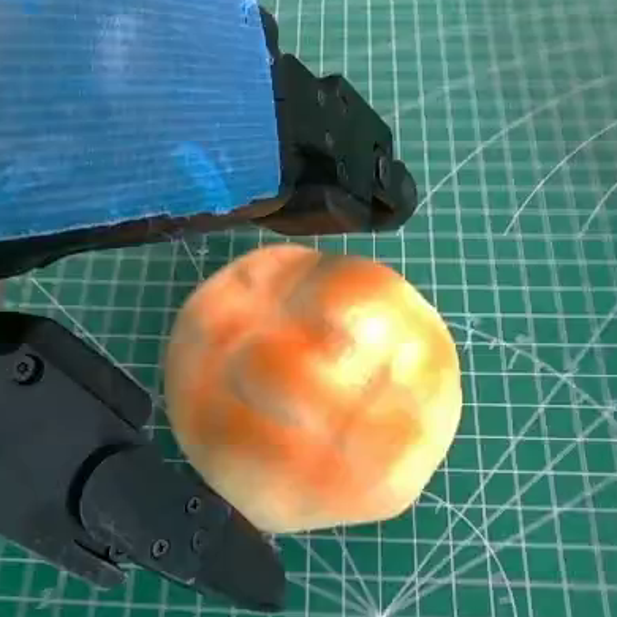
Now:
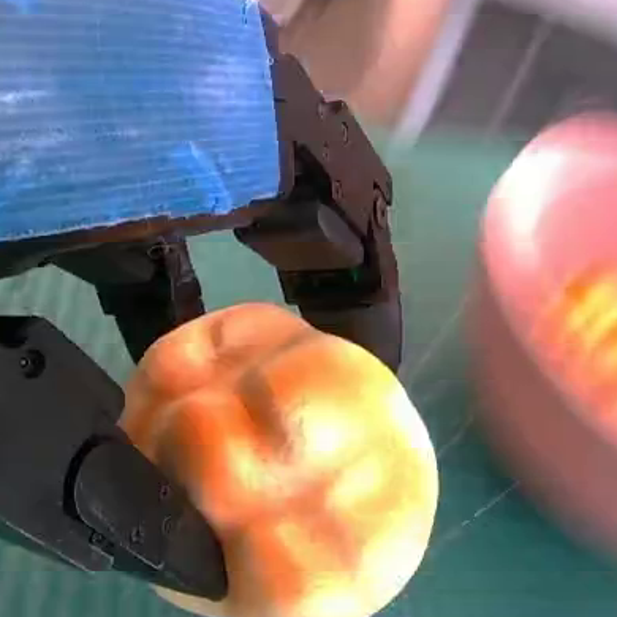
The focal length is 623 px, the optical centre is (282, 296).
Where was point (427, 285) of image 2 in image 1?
out of view
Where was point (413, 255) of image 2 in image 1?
out of view
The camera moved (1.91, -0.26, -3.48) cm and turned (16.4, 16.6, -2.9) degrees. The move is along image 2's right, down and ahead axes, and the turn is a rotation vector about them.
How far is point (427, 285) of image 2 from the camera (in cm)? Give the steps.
Match in image 1: out of view, so can't triangulate
Depth ≈ 32.2 cm
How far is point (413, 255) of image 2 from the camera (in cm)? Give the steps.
Match in image 1: out of view, so can't triangulate
Depth ≈ 33.6 cm
